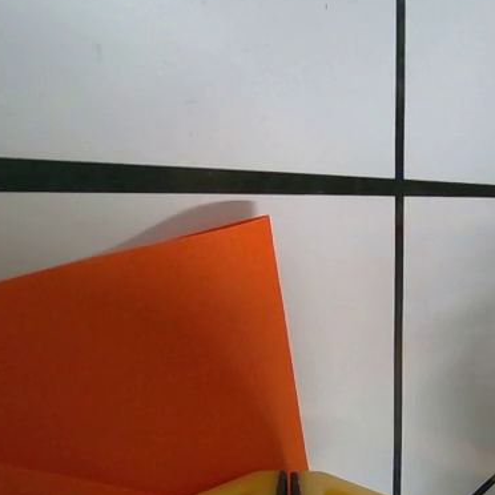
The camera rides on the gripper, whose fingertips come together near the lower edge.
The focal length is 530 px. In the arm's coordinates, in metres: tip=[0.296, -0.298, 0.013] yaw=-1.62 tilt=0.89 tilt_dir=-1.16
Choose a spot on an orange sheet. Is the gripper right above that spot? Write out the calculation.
Orange sheet: at (95, 391)
Where the gripper would land: (261, 482)
Error right in the picture ≈ -0.033 m
Error up in the picture ≈ 0.025 m
Picture right, in the arm's axes = (cos(yaw), sin(yaw)) = (cos(-1.62), sin(-1.62)) = (-0.049, -0.999)
Picture up, in the arm's axes = (-sin(yaw), cos(yaw)) = (0.999, -0.049)
Move = error right × picture right + error up × picture up = -0.033 × (-0.049, -0.999) + 0.025 × (0.999, -0.049) = (0.027, 0.032) m
Goal = tip + move = (0.296, -0.298) + (0.027, 0.032) = (0.323, -0.266) m
Length of the move = √(0.027² + 0.032²) = 0.042 m
Lined up (within 0.02 m)? 0.042 ≥ 0.02, so no
